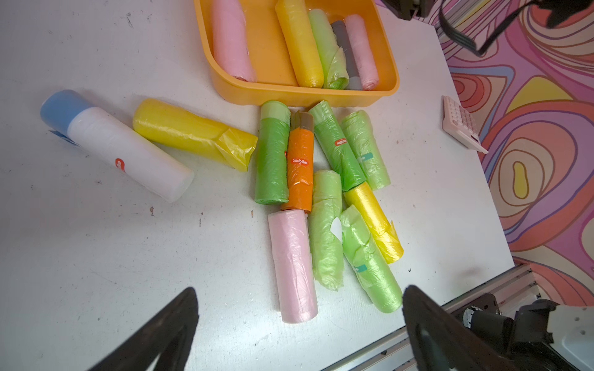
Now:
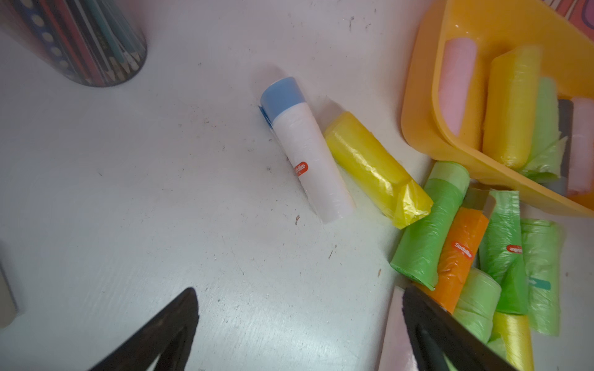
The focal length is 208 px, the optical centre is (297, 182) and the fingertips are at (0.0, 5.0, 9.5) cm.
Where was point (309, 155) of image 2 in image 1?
[118, 150]
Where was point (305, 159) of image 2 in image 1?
[117, 156]
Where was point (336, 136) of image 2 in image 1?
[141, 123]
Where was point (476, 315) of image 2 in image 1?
[325, 200]
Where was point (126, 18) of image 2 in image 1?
out of view
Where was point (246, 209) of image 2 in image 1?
[89, 227]
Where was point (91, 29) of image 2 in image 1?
out of view
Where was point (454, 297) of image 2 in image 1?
[306, 198]
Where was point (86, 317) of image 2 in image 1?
out of view
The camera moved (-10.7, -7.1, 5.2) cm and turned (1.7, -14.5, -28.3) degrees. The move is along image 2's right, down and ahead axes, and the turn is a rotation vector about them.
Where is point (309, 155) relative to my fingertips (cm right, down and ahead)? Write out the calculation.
Match in image 1: (118, 150)
Lens distortion: small
Corrected for the turn = (118, 150) rotated by (-1.7, 14.5, 28.3) degrees = (222, 103)
Shift in x = 222 - 309 = -87 px
Pixels from centre = 222 - 297 = -75 px
Depth = (focal length * move right - pixels from centre * move ahead) / shift = (208 * (-10.7) - (-75) * 5.2) / (-87) = (-2225.6 - (-390)) / (-87) = -1835.6 / (-87) = 21.1 cm
Right of the camera: about 1.2 cm
Down from the camera: about -2.5 cm
Offset = (right, down, depth) - fingertips = (1.2, -2.5, 21.1) - (0.0, 5.0, 9.5) = (1.2, -7.5, 11.6) cm
Between the fingers? no
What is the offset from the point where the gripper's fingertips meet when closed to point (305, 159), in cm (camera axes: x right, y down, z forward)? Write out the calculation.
Match in image 1: (117, 156)
Lens distortion: small
Corrected for the turn = (117, 156) rotated by (-1.7, 14.5, 28.3) degrees = (219, 107)
Shift in x = 219 - 305 = -86 px
Pixels from centre = 219 - 297 = -78 px
Depth = (focal length * move right - pixels from centre * move ahead) / shift = (208 * (-10.7) - (-78) * 5.2) / (-86) = (-2225.6 - (-405.6)) / (-86) = -1820 / (-86) = 21.2 cm
Right of the camera: about 0.8 cm
Down from the camera: about -2.1 cm
Offset = (right, down, depth) - fingertips = (0.8, -2.1, 21.2) - (0.0, 5.0, 9.5) = (0.8, -7.1, 11.7) cm
Between the fingers? no
